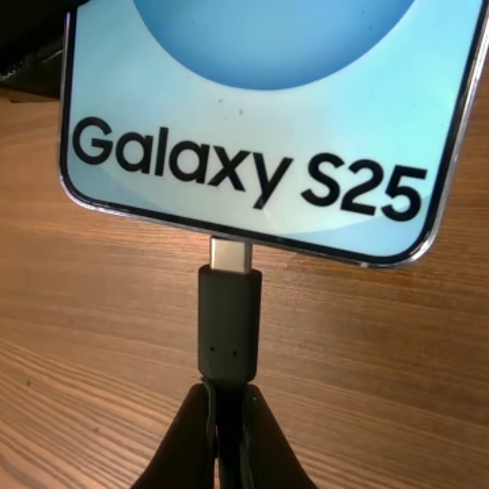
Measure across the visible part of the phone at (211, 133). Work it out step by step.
Actual span ≈ 7.1 cm
Edges: (61, 133), (463, 133)
Span in pixels = 463 − 61 = 402 px
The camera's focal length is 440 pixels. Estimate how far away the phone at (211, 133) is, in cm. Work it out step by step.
Depth = focal length × actual span / span in pixels = 440 × 7.1 / 402 = 7.8 cm
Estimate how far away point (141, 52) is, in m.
0.079
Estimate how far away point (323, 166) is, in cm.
7.3
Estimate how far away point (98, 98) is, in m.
0.082
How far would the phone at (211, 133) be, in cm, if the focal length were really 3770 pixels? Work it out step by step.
Depth = focal length × actual span / span in pixels = 3770 × 7.1 / 402 = 66.6 cm
